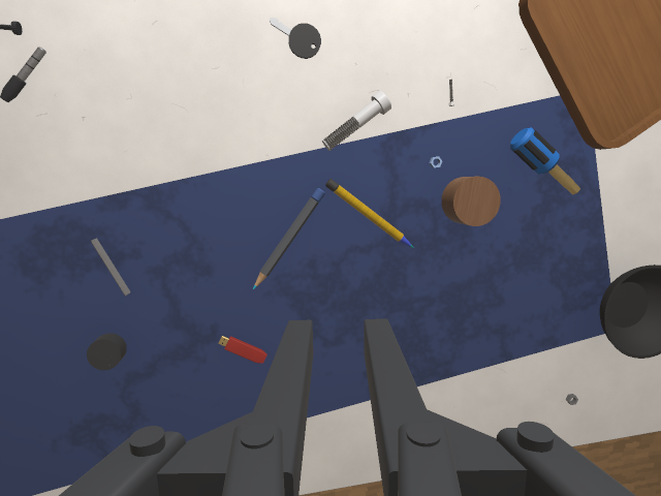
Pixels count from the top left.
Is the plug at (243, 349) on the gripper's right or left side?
left
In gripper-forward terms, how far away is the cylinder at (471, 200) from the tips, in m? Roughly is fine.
0.29 m
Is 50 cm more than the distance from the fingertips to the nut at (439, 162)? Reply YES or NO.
YES
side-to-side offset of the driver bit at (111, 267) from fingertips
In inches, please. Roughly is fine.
left: 8 in
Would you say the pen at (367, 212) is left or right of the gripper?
right
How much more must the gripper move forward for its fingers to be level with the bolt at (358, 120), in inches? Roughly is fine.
12 in
